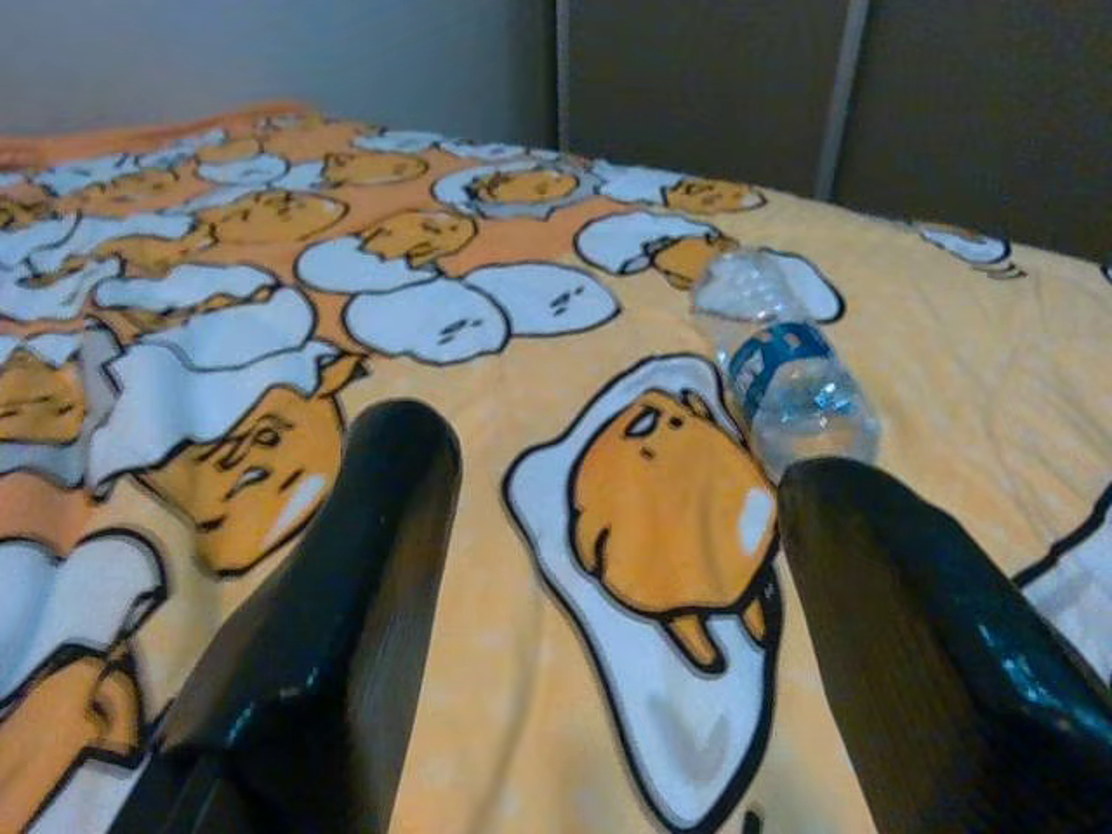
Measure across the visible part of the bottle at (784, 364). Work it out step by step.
Real size ~ 5.7 cm
Edges: (733, 393), (825, 341)
Size in pixels = sqrt((825 - 733)**2 + (393 - 341)**2) = 106 px
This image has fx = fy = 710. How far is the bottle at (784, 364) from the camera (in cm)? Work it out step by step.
Depth = focal length * real size / size in pixels = 710 * 5.7 / 106 = 38.2 cm
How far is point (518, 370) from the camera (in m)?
0.454
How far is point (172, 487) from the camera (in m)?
0.353
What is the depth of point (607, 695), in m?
0.258
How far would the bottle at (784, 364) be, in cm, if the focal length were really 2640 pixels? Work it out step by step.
Depth = focal length * real size / size in pixels = 2640 * 5.7 / 106 = 142.0 cm
